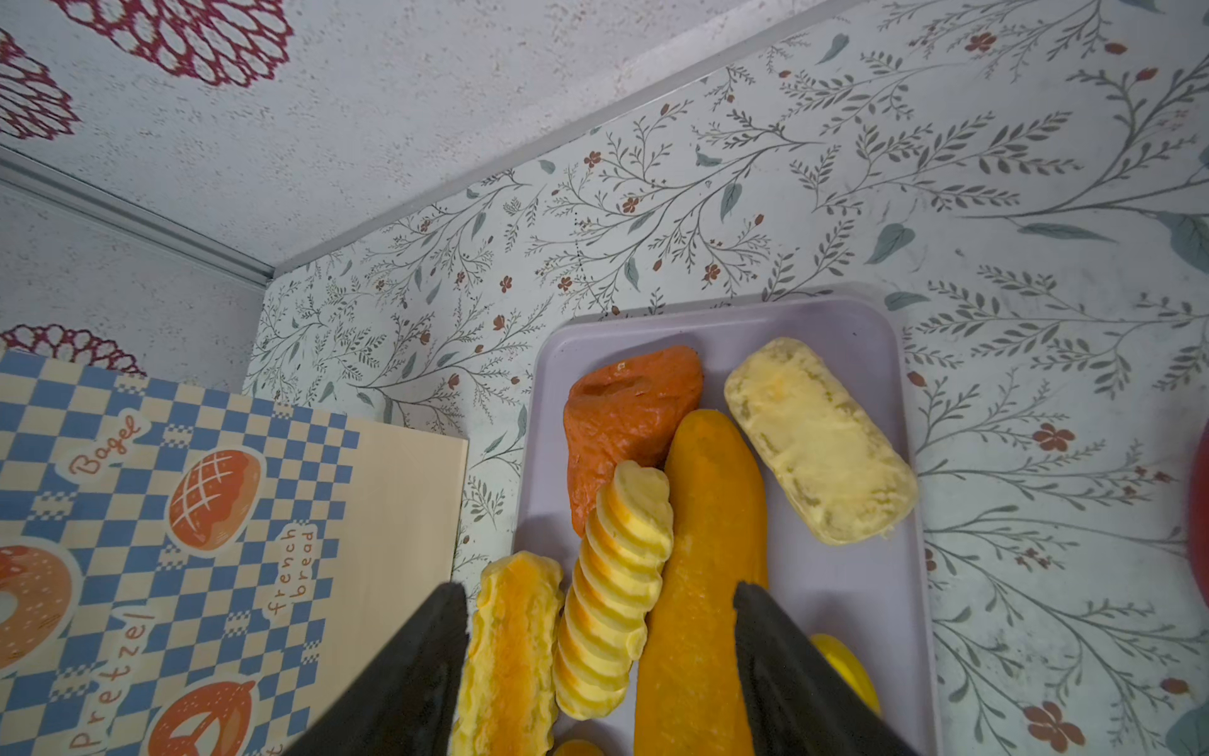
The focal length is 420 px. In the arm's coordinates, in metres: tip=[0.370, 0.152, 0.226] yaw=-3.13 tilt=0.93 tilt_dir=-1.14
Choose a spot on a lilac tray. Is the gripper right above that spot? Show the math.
Lilac tray: pixel (844, 603)
Going straight down, the gripper lands at: (742, 563)
Gap right in the picture ≈ 0.045 m
Gap up in the picture ≈ -0.022 m
Picture right, in the arm's axes = (cos(yaw), sin(yaw)) = (cos(-3.13), sin(-3.13)) = (-1.000, -0.012)
Picture up, in the arm's axes = (-sin(yaw), cos(yaw)) = (0.012, -1.000)
Move = gap right · picture right + gap up · picture up = 0.045 · (-1.000, -0.012) + (-0.022) · (0.012, -1.000) = (-0.045, 0.021) m
Target = tip + move = (0.370, 0.152) + (-0.045, 0.021) = (0.325, 0.173) m
Distance to move = √((-0.045)² + 0.021²) = 0.050 m
Lined up (within 0.02 m)? 0.050 ≥ 0.02, so no
